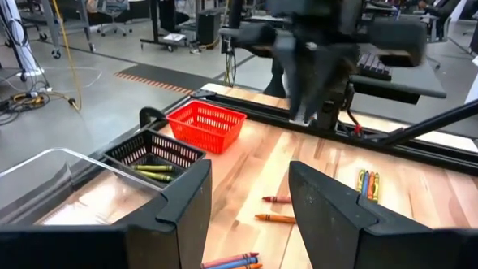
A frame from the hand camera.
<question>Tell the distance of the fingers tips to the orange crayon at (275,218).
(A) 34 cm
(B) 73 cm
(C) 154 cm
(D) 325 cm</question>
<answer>A</answer>
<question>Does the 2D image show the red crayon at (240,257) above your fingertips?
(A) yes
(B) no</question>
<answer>B</answer>
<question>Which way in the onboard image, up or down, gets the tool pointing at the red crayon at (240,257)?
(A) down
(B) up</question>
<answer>A</answer>
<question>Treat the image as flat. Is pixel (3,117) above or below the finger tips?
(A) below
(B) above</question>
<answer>B</answer>
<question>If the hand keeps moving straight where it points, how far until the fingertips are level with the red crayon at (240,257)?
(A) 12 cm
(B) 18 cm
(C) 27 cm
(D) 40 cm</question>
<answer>B</answer>
